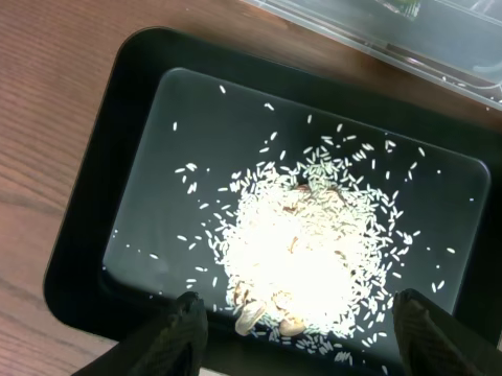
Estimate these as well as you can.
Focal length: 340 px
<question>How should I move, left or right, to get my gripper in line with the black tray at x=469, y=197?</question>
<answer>Right.</answer>
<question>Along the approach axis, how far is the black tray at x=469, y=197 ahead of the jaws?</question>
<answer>14.3 cm.</answer>
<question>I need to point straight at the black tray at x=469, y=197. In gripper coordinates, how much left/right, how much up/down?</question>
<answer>Right 12.3 cm, down 4.0 cm.</answer>
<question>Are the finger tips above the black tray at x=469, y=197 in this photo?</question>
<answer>No.</answer>
